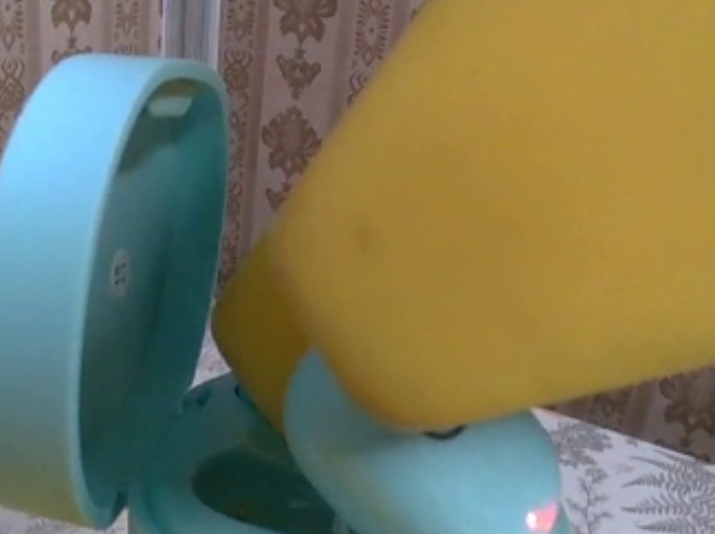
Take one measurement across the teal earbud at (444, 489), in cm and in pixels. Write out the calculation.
Actual size: about 2.0 cm
Edge pixels: (286, 445), (558, 521)
Size in pixels = sqrt((558 - 286)^2 + (521 - 445)^2) = 282 px
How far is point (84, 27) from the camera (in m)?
0.74
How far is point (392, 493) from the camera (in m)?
0.06
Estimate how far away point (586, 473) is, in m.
0.66
